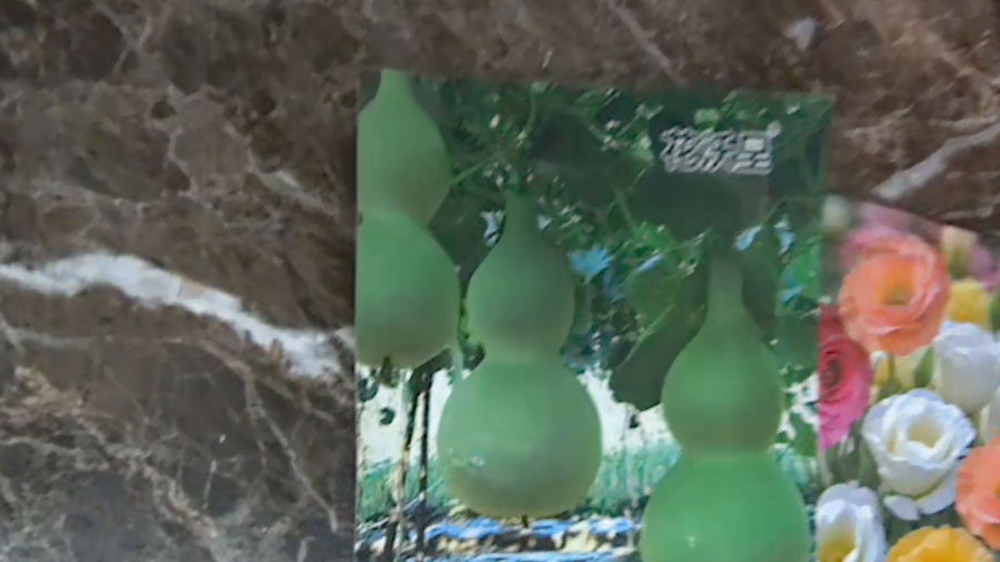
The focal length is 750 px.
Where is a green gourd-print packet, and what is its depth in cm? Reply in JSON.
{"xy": [590, 236], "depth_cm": 18.1}
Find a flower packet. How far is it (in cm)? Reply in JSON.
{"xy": [962, 324], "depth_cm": 20.4}
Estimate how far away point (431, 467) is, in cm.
17.5
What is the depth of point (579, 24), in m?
0.180
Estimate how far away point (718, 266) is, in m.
0.184
